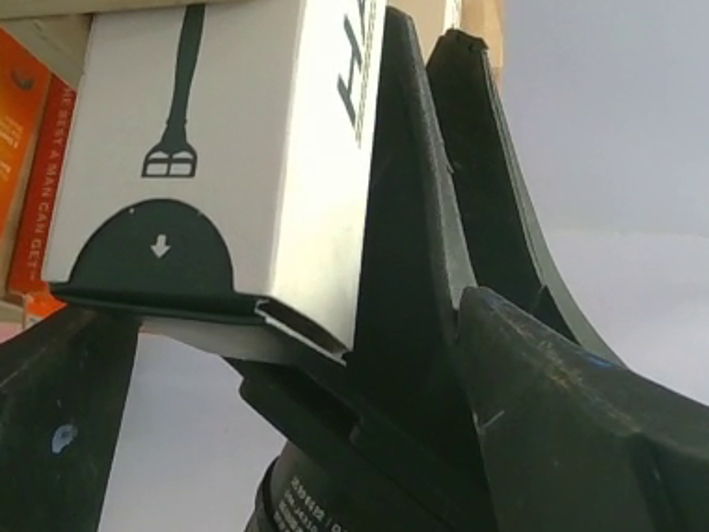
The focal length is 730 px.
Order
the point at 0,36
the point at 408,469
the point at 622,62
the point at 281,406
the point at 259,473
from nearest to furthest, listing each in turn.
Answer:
the point at 408,469, the point at 281,406, the point at 0,36, the point at 622,62, the point at 259,473

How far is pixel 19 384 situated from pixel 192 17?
0.174 ft

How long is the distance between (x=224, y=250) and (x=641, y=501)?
0.171 feet

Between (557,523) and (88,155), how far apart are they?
7.8 centimetres

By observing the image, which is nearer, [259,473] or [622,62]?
[622,62]

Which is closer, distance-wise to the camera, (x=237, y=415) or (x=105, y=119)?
(x=105, y=119)

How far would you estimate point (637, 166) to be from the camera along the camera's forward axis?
0.842 meters

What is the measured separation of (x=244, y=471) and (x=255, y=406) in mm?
753

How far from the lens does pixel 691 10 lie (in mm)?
634

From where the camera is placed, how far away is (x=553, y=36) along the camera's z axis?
68.4 cm

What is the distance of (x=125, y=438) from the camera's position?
94.1 centimetres

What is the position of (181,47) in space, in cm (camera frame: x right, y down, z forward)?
(-2.3, -3.0, 9.6)

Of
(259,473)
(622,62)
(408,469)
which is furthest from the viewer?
(259,473)

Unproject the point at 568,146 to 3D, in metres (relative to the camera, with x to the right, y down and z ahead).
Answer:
(0.239, -0.136, 0.830)

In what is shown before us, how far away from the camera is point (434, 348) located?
0.150 metres

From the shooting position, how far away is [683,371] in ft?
2.865

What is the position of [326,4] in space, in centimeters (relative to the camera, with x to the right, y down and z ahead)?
(-0.4, -3.7, 10.0)

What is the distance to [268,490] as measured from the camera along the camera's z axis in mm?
205

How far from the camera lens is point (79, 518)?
4.53 inches

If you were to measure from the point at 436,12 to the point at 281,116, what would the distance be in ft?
0.653

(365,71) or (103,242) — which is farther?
(365,71)

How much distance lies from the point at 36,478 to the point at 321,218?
52mm

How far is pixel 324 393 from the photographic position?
0.180 meters
